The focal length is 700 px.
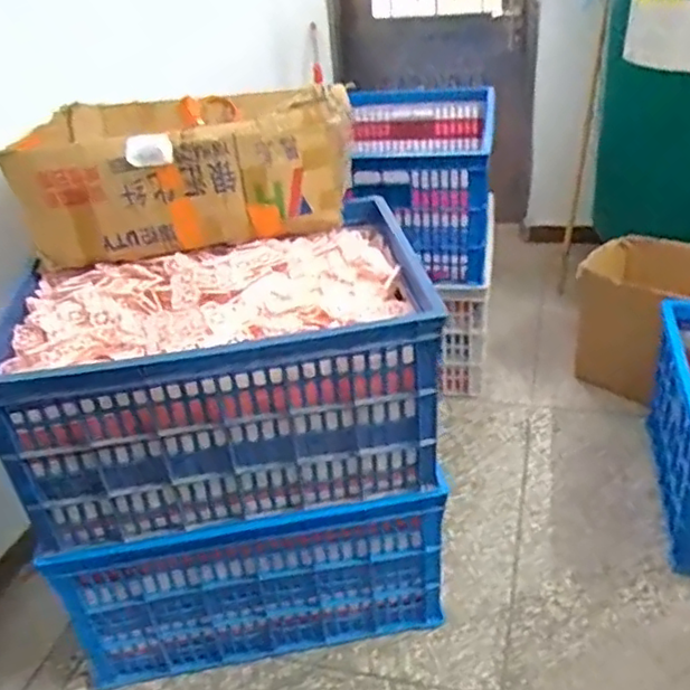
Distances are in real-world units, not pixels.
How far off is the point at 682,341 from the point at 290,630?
1196 millimetres

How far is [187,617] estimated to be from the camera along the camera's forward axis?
56.90 inches

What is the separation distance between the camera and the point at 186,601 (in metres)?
1.422

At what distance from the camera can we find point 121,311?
1323mm

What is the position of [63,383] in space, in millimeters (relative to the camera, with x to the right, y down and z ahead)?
(-447, 60, 1110)

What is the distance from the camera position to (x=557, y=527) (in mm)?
1756

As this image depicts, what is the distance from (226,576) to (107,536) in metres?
0.253

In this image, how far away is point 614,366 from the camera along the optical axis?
2335 millimetres

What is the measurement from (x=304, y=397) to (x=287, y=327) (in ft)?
0.443

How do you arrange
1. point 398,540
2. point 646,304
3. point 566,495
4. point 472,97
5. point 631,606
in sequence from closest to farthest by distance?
1. point 398,540
2. point 631,606
3. point 566,495
4. point 646,304
5. point 472,97

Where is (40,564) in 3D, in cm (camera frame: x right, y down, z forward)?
(-56.1, 40.4, 129.9)

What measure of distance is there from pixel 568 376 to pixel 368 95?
137.2 cm

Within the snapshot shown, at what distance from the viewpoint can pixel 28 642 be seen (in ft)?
5.111

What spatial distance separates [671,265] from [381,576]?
1.335 meters

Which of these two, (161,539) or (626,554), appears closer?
(161,539)

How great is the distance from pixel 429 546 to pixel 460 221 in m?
0.910

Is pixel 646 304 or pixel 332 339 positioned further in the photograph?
pixel 646 304

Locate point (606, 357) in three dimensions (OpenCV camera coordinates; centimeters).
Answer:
(87.3, 4.1, 232.5)

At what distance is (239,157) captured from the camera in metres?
1.359

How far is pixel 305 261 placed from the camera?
1.404m

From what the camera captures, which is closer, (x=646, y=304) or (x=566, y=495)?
(x=566, y=495)

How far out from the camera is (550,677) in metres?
1.448

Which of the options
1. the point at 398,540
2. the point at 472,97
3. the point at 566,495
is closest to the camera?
the point at 398,540
